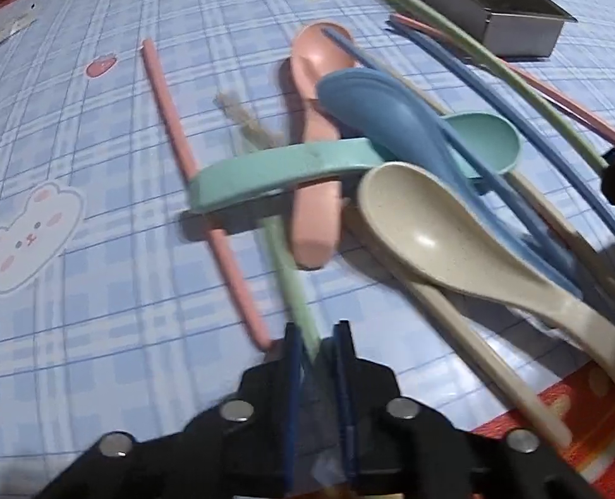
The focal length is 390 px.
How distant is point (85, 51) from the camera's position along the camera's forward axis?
23.9 cm

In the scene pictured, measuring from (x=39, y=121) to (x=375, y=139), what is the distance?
209 millimetres

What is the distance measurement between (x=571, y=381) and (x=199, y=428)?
5.25 inches

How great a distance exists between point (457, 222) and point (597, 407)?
0.10 meters

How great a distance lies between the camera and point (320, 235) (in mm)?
140

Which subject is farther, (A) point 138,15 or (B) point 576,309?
(A) point 138,15

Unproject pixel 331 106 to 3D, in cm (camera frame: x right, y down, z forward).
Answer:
(1.0, -6.0, 15.7)

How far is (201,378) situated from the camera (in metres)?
0.12

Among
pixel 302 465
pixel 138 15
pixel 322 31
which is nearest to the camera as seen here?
pixel 302 465

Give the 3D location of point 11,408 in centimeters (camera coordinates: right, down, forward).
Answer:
(-12.0, 6.5, 11.3)

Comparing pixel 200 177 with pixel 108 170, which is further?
pixel 108 170

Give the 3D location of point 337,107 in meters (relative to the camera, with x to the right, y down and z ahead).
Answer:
(0.013, -0.059, 0.155)

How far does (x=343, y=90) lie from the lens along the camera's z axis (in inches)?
6.11

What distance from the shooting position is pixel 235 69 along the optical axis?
21.2 cm

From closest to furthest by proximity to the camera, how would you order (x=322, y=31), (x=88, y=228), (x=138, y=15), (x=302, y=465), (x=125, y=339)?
(x=302, y=465)
(x=125, y=339)
(x=88, y=228)
(x=322, y=31)
(x=138, y=15)

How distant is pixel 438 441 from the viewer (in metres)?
0.07

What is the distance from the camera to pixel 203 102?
196 millimetres

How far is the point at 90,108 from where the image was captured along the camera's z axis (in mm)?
199

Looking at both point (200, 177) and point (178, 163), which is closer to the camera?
point (200, 177)

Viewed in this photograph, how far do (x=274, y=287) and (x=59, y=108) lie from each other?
191mm

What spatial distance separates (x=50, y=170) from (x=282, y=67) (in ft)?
0.48

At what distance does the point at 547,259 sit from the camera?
143 mm

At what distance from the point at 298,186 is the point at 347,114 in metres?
0.04
